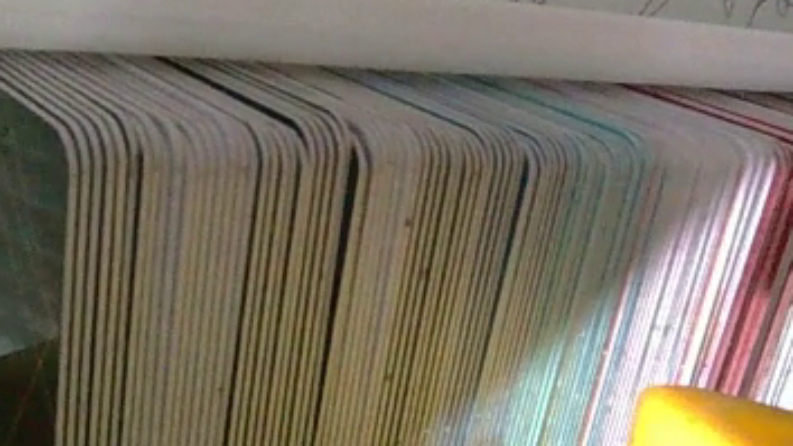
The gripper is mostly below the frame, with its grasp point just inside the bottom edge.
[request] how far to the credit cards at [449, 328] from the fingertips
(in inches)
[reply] 0.9
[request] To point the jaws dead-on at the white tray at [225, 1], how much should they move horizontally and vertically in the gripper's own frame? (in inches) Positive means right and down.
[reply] (-0.2, -1.8)
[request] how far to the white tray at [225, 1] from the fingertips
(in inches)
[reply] 1.8
